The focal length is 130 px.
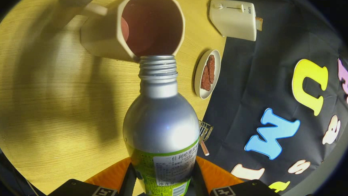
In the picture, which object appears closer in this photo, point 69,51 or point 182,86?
point 69,51

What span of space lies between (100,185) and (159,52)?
0.510 feet

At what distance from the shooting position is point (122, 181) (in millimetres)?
80

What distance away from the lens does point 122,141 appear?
0.249 metres

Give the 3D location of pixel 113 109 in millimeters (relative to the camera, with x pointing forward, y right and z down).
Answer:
(217, -108, 23)

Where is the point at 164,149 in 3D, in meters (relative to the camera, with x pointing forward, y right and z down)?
(0.080, -0.006, 0.038)

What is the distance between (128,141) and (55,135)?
16.1 centimetres

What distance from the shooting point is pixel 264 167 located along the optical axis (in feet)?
1.990

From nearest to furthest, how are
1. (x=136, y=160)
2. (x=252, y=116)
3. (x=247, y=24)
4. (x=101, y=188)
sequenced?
1. (x=101, y=188)
2. (x=136, y=160)
3. (x=247, y=24)
4. (x=252, y=116)

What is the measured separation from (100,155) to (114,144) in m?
0.042

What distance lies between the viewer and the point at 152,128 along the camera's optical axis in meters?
0.079

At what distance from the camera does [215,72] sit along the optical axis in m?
0.520

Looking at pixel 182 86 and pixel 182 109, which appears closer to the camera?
pixel 182 109

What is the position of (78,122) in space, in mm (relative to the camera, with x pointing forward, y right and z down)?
(167, -152, 43)

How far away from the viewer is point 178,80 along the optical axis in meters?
0.359

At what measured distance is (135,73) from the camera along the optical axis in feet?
0.773

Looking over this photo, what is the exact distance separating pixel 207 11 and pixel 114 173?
1.800 ft

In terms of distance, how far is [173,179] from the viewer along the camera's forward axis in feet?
0.308

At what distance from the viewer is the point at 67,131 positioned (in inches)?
5.96

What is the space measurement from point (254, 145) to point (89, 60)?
0.895 m

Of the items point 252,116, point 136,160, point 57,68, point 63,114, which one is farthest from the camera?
point 252,116

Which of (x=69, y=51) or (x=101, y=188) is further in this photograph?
(x=69, y=51)

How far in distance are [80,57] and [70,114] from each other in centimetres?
9.9
